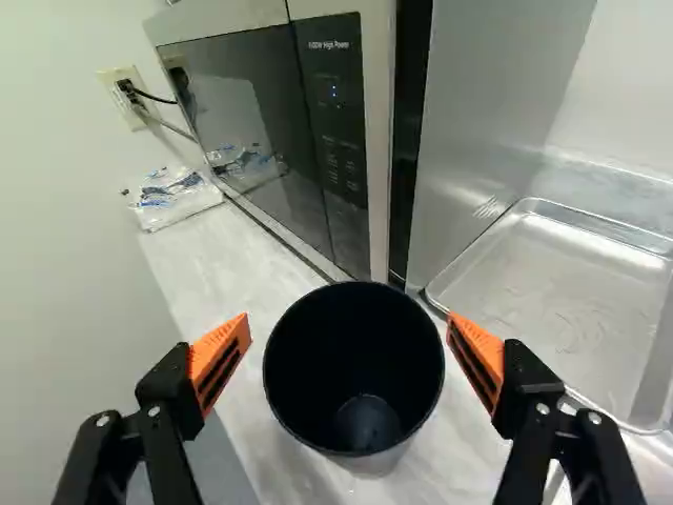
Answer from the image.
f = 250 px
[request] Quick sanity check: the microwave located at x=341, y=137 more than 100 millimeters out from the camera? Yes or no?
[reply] Yes
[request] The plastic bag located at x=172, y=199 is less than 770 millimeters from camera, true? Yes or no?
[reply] Yes
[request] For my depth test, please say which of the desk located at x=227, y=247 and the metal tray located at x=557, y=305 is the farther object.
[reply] The desk
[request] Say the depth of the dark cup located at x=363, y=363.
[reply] 221 millimeters
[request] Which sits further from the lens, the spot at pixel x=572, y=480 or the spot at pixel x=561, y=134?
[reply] The spot at pixel x=561, y=134
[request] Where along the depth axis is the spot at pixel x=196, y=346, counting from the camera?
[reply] 140 millimeters
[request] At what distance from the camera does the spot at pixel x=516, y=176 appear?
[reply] 375 millimeters
